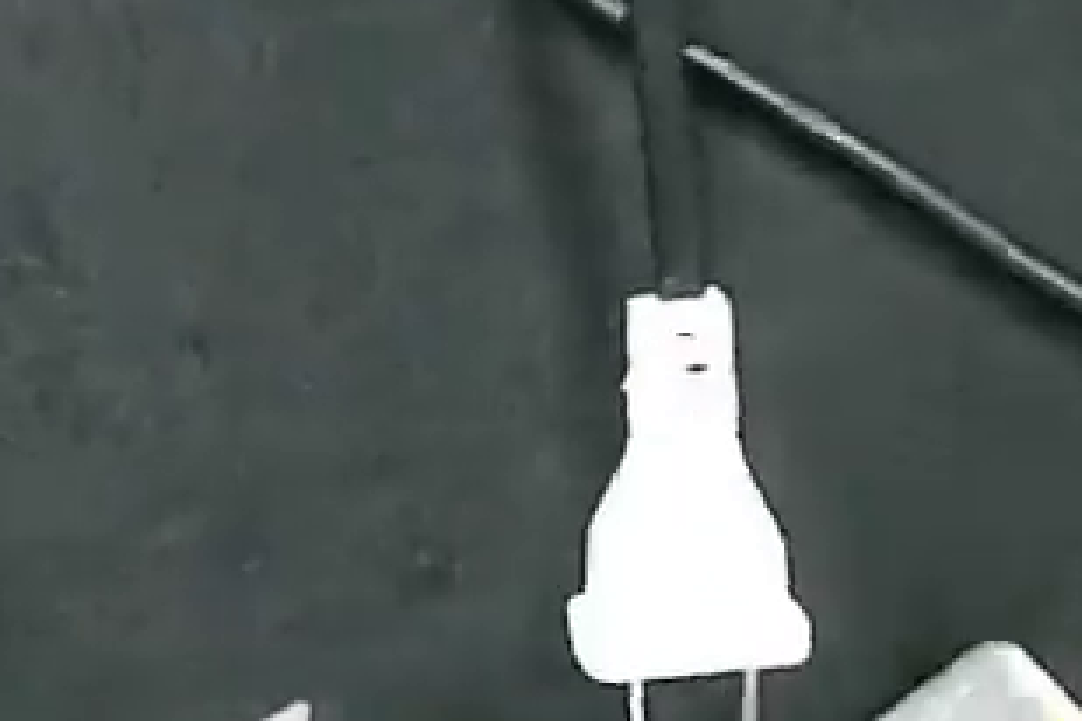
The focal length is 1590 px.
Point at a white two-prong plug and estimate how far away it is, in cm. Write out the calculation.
Location: (684, 596)
Edges: (586, 557), (773, 511)
Span in pixels = √((773 - 586)² + (557 - 511)²) = 193 px
Physical span ≈ 1.9 cm
Distance = focal length × physical span / span in pixels = 1590 × 1.9 / 193 = 15.7 cm
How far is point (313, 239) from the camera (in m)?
0.164
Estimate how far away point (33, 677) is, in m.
0.170
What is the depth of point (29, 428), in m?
0.165
